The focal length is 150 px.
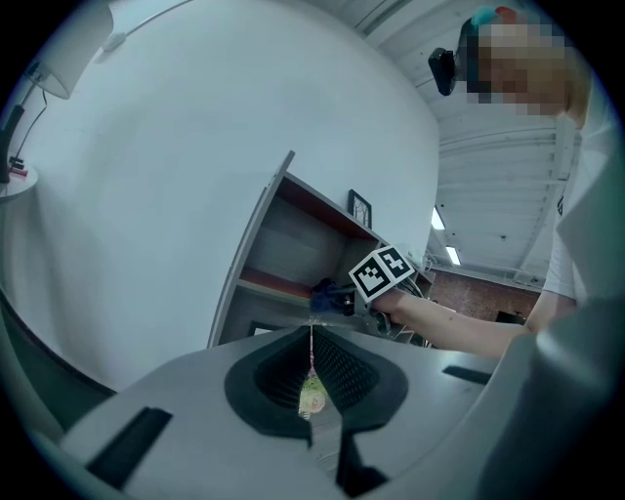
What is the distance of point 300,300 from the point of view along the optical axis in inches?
12.40

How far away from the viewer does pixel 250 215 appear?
362 millimetres

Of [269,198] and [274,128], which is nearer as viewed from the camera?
[269,198]

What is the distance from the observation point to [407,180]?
26.03 inches

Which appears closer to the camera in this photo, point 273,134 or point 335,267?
point 273,134

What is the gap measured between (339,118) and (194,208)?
1.885 feet

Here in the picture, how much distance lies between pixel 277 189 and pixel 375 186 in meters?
0.418

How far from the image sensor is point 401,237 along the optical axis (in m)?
0.665

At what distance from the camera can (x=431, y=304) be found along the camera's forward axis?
8.16 inches

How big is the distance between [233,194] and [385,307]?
42.7cm

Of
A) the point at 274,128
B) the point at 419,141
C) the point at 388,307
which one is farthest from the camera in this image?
the point at 419,141

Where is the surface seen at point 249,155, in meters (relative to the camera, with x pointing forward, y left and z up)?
(0.338, 0.172, 0.258)

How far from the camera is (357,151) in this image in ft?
1.622

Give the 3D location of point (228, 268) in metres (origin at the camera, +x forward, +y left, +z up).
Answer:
(0.350, 0.221, -0.044)

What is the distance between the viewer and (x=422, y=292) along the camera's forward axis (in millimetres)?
661

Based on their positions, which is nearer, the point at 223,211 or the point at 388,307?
the point at 388,307

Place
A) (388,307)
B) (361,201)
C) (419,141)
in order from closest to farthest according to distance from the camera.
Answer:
(388,307) → (361,201) → (419,141)

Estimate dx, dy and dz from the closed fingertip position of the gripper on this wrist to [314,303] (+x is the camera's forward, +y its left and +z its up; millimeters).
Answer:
(217, 5, -66)

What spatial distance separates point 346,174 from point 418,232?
58.7 cm

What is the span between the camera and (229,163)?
0.320 meters

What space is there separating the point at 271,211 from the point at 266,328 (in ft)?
1.138

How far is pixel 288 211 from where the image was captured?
1.327 ft

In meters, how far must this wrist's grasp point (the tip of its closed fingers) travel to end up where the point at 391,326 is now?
0.215

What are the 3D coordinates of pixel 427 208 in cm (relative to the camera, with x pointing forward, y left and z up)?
(79.0, -72.9, 27.4)

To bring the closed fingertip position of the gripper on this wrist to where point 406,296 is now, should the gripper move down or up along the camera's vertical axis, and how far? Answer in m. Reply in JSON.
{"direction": "down", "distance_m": 0.028}

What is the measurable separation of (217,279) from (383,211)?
645 mm

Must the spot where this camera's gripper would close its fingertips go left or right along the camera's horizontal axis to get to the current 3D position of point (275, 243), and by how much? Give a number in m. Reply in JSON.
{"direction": "left", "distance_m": 0.112}
